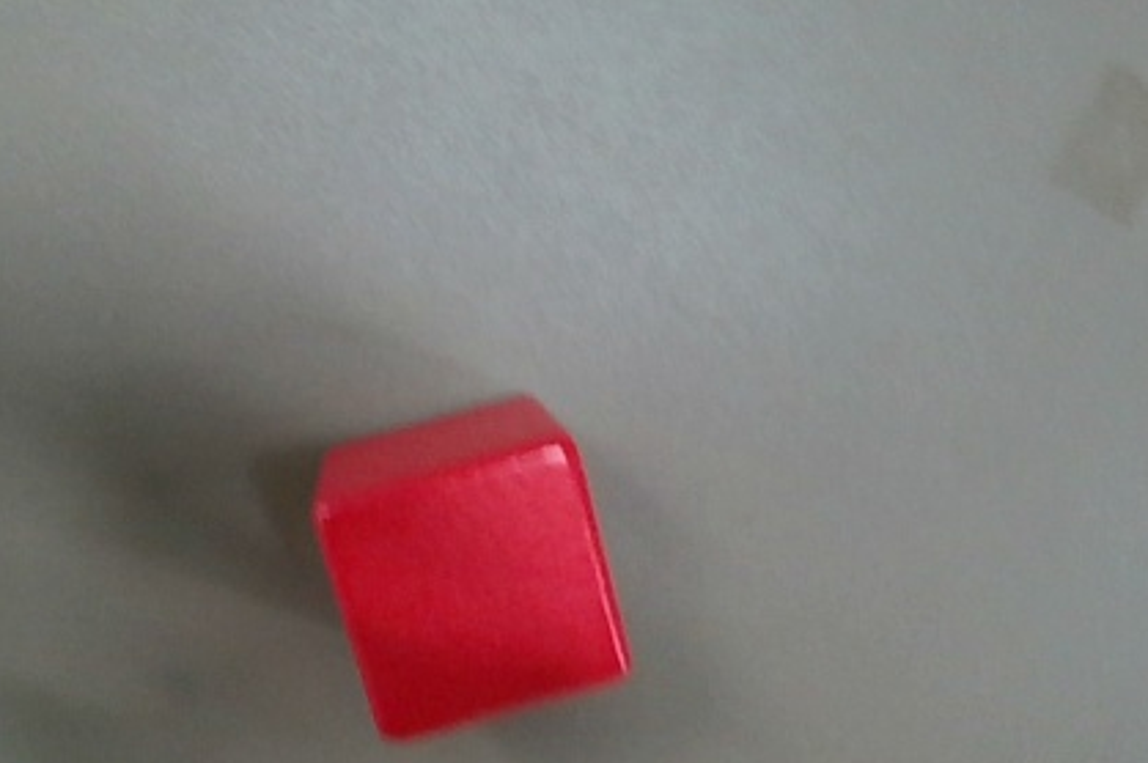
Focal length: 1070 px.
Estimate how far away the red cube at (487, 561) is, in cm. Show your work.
Physical size ≈ 4.9 cm
Edge pixels: (339, 602), (599, 531)
Apparent size = sqrt((599 - 339)^2 + (602 - 531)^2) = 270 px
Distance from the camera = focal length * physical size / apparent size = 1070 * 4.9 / 270 = 19.4 cm
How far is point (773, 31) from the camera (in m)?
0.224
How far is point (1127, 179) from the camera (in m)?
0.234
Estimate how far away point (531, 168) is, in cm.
22.7
